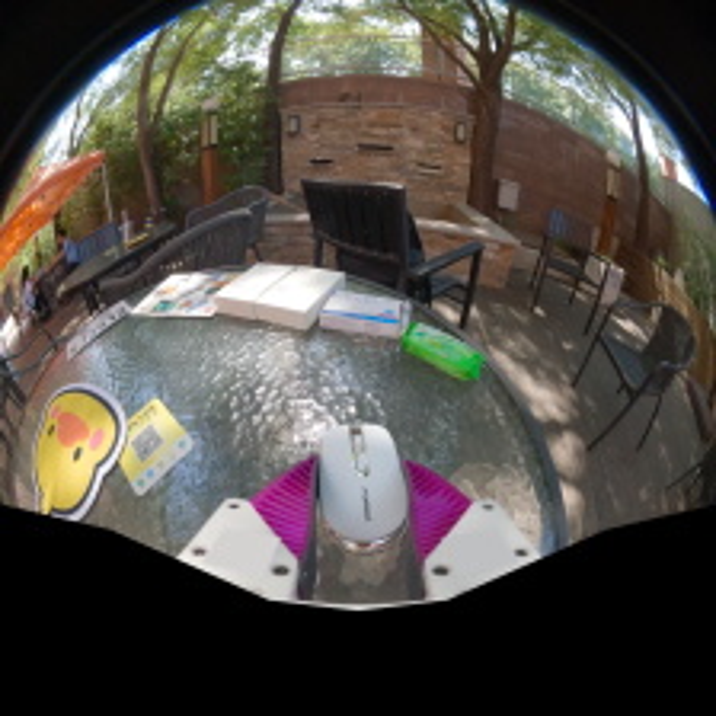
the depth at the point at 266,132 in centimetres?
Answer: 263
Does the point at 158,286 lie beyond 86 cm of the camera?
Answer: no
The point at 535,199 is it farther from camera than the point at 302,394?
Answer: yes
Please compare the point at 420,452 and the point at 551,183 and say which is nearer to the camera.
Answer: point at 420,452
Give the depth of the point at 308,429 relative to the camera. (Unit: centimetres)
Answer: 23
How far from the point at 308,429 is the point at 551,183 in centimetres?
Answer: 489
